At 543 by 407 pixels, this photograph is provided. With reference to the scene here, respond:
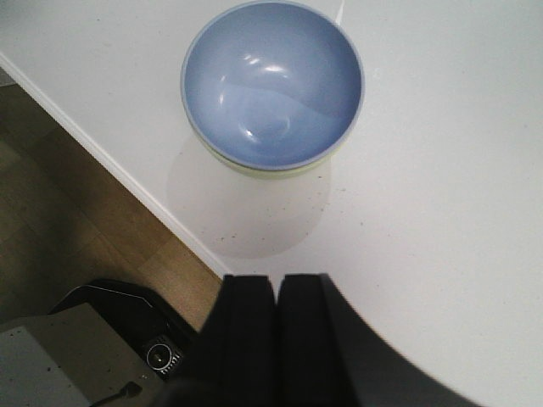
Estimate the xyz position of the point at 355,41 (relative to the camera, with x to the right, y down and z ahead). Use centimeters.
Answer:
(8.5, -15.0, 41.6)

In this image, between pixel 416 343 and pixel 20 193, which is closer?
pixel 416 343

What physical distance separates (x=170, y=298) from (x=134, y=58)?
786 mm

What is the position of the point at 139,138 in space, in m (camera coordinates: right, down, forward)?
(-0.115, -0.049, 0.372)

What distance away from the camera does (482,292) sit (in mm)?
333

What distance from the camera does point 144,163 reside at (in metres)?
0.364

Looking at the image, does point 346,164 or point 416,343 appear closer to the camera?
point 416,343

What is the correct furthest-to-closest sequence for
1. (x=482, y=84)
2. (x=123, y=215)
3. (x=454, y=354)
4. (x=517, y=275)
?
(x=123, y=215), (x=482, y=84), (x=517, y=275), (x=454, y=354)

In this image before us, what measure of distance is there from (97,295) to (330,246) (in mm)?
790

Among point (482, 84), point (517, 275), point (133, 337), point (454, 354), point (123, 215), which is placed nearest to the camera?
point (454, 354)

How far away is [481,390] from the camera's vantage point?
0.308m

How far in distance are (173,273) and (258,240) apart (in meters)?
0.803

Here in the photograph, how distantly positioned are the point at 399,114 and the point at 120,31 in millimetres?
280

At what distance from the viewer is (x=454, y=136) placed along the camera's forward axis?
14.99 inches

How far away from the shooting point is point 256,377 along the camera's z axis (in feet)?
0.248

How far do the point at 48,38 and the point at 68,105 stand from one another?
8.0cm

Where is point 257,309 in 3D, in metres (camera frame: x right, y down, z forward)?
(-0.003, 0.026, 0.095)

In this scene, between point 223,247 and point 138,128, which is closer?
point 223,247

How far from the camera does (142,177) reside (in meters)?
0.359

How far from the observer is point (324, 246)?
1.122 ft

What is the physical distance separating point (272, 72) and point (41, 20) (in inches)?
9.48

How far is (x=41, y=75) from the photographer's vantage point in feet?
1.286

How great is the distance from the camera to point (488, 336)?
12.66 inches
